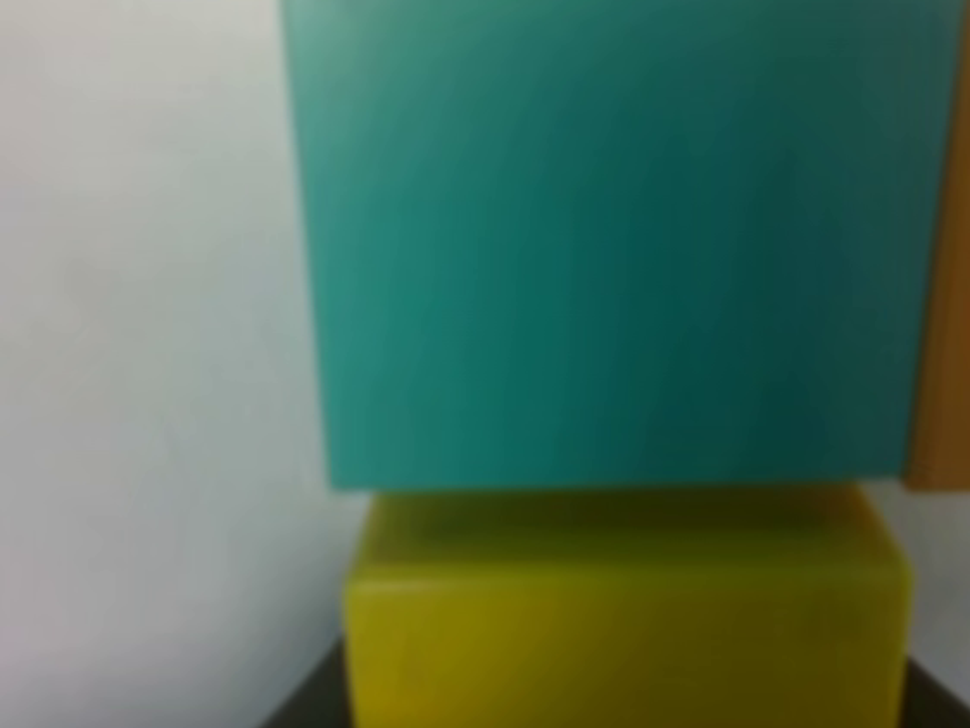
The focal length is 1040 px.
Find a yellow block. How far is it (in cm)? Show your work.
Pixel: (673, 640)
Endpoints: (347, 639), (905, 639)
Size in pixels = 905 − 347 = 558 px
Actual size ≈ 4.6 cm
Depth = focal length × actual size ÷ size in pixels = 1040 × 4.6 ÷ 558 = 8.6 cm
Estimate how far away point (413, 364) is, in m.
0.08
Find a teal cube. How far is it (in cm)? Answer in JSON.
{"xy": [618, 200], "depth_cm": 7.4}
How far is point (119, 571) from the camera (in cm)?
10.9
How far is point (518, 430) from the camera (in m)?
0.08
